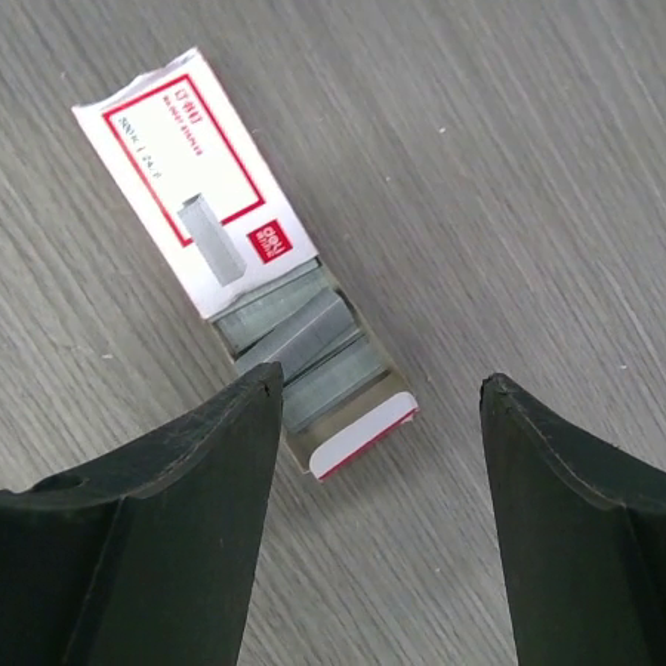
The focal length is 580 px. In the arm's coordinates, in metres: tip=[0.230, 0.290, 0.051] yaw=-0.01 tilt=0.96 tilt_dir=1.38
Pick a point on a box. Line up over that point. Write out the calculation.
Box: at (169, 136)
Going straight down, the gripper lands at: (357, 374)
Offset right in the image ≈ -0.056 m
Offset up in the image ≈ 0.066 m
Image right, in the arm's axes = (cos(yaw), sin(yaw)) = (cos(-0.01), sin(-0.01)) = (1.000, -0.010)
Image up, in the arm's axes = (-sin(yaw), cos(yaw)) = (0.010, 1.000)
Move = offset right × image right + offset up × image up = -0.056 × (1.000, -0.010) + 0.066 × (0.010, 1.000) = (-0.055, 0.067) m
New position = tip + move = (0.230, 0.290) + (-0.055, 0.067) = (0.175, 0.357) m
Distance to move = √((-0.055)² + 0.067²) = 0.087 m
Lined up already (within 0.02 m)? 0.087 ≥ 0.02, so no
